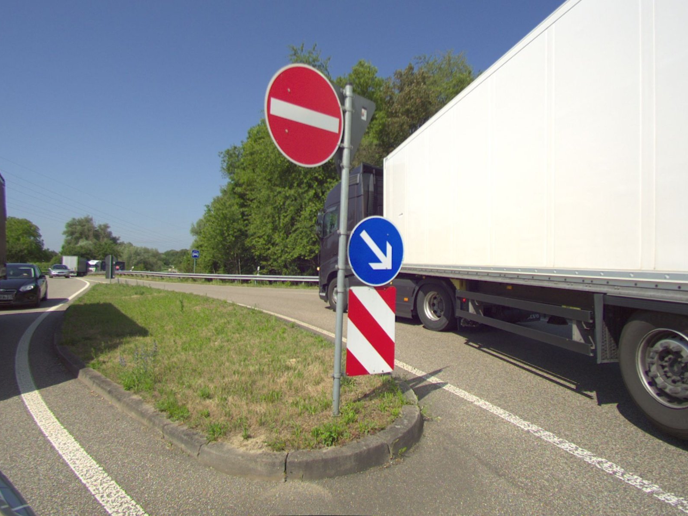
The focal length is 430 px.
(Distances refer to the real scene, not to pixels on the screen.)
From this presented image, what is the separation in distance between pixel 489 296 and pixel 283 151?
5.83 metres

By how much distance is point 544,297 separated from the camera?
5837mm

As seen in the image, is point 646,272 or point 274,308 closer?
point 646,272

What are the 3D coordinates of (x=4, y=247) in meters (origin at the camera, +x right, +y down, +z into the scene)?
(-8.83, -0.27, 10.77)

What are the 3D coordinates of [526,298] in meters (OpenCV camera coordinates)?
(2.84, 0.61, 6.82)

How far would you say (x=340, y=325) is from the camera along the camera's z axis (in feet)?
31.5

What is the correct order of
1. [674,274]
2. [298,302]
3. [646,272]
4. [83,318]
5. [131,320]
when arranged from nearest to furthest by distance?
[674,274], [646,272], [131,320], [83,318], [298,302]

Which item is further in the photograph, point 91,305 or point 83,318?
point 91,305

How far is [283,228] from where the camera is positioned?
3418 centimetres

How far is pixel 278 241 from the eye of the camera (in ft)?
109

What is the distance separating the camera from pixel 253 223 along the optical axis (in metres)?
40.8

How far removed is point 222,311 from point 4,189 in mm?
6728

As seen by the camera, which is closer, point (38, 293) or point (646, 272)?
point (646, 272)

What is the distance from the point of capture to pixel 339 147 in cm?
369

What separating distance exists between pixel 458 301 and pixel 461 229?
6.59 ft

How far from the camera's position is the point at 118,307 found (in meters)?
12.8

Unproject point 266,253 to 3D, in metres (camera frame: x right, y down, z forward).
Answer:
(-7.18, -0.43, 39.42)

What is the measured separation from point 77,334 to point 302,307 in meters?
6.80

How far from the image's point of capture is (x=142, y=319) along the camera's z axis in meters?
9.26

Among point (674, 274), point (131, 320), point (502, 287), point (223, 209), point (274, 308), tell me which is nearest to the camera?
point (674, 274)

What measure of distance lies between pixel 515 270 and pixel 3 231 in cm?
1198

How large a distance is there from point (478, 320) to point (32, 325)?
1021 centimetres

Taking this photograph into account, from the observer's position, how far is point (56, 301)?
16.5 meters
